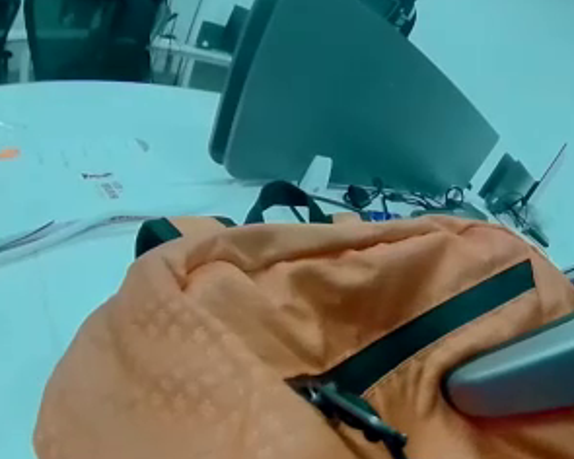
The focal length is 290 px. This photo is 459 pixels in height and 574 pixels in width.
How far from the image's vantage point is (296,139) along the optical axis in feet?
1.313

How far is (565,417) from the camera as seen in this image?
0.065m

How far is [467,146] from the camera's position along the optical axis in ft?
2.224

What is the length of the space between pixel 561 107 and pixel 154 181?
2348mm

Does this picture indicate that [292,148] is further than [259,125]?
Yes

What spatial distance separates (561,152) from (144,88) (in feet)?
5.318

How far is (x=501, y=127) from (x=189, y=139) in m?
2.114

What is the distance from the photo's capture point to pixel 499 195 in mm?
1136

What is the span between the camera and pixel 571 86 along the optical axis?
1.413 metres

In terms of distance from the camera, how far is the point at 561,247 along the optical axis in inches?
49.49

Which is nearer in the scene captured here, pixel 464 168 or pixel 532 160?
pixel 464 168

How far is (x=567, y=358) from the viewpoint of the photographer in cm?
6.8

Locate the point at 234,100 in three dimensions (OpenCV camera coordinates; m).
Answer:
(-0.061, -0.144, 0.347)

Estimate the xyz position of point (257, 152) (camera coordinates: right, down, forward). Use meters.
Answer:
(-0.036, -0.093, 0.382)

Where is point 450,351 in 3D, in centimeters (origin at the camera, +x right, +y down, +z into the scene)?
(6.5, 4.7, 9.9)

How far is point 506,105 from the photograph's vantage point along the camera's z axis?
1730 millimetres

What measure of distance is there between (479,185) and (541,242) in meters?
0.445

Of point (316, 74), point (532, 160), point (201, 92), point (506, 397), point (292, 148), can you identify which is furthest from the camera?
point (532, 160)

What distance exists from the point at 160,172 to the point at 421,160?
0.488 m

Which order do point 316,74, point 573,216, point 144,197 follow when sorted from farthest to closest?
point 573,216 → point 316,74 → point 144,197

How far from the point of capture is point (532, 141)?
1.614 m

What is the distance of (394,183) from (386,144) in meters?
0.121

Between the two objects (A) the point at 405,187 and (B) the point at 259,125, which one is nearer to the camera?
(B) the point at 259,125
